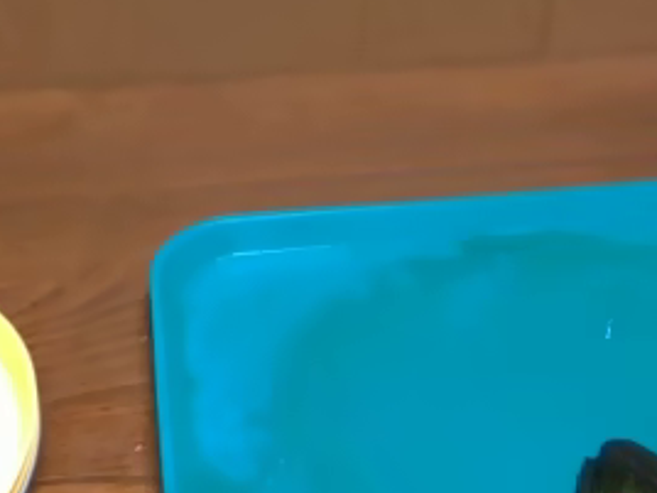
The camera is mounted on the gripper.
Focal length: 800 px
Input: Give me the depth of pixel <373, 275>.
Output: 0.403 meters
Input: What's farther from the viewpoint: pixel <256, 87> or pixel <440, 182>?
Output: pixel <256, 87>
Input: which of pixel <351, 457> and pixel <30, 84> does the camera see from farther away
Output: pixel <30, 84>
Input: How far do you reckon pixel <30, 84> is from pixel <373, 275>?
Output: 0.337 meters
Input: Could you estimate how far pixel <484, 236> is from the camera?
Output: 0.435 meters
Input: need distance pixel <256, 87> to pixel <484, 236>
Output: 0.234 meters
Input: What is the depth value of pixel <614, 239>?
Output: 0.441 meters
